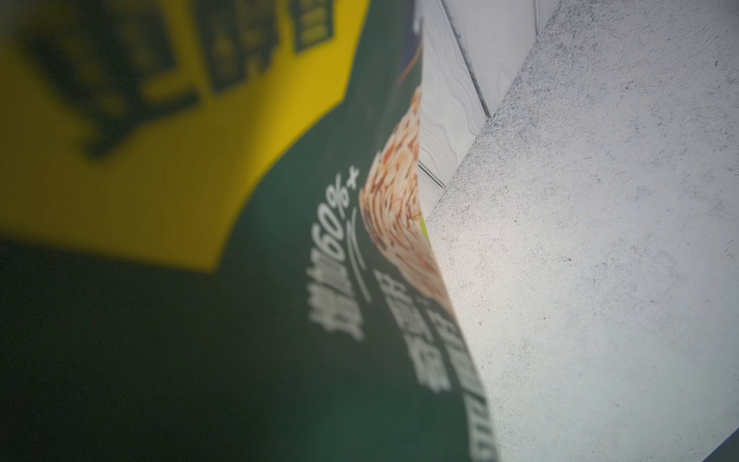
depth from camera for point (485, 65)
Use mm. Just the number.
398
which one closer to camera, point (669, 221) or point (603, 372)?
point (669, 221)
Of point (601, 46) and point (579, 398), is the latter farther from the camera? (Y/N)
Y
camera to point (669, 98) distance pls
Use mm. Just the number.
370
